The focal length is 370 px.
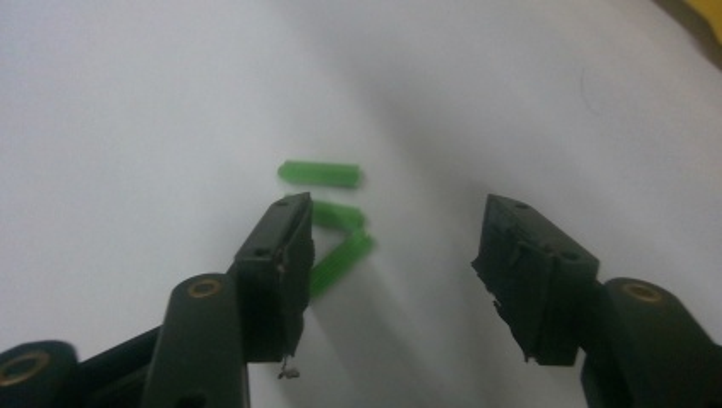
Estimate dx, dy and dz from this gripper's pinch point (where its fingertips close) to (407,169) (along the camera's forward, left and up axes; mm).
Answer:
(10, -7, 18)

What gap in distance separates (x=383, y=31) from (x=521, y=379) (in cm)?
12.6

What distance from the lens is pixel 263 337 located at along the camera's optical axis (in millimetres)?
70

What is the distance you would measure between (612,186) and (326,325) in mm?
105

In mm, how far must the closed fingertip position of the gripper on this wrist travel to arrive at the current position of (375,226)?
6

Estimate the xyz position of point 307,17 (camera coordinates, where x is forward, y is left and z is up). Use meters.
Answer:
(0.140, 0.020, 0.071)

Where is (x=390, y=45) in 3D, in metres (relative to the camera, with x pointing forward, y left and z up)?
(0.138, -0.011, 0.059)

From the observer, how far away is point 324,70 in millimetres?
133

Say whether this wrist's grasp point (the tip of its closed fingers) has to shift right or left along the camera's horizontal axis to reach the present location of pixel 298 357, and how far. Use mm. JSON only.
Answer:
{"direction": "left", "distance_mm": 26}

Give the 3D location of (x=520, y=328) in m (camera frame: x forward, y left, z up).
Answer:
(0.076, -0.033, -0.026)

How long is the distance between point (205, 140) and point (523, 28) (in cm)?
12.6

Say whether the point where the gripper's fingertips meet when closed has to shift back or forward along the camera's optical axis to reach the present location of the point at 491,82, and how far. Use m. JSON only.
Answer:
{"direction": "forward", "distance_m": 0.022}

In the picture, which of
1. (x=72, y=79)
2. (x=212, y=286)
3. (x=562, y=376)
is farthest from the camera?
(x=72, y=79)

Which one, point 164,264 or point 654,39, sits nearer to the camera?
point 164,264

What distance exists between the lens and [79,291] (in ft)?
0.350

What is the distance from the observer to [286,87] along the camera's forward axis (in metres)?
0.130

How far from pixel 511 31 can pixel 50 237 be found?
17.3cm

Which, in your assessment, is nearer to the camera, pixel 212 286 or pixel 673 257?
pixel 212 286

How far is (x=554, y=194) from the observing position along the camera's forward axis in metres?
0.122

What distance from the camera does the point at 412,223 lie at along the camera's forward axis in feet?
0.384

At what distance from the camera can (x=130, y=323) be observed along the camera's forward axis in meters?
0.105

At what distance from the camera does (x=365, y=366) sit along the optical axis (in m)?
0.104

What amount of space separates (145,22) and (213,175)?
6.9 centimetres

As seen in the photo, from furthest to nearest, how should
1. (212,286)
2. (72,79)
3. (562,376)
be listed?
(72,79), (562,376), (212,286)

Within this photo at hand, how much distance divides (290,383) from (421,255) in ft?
0.172

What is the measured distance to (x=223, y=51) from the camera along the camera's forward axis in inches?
5.28
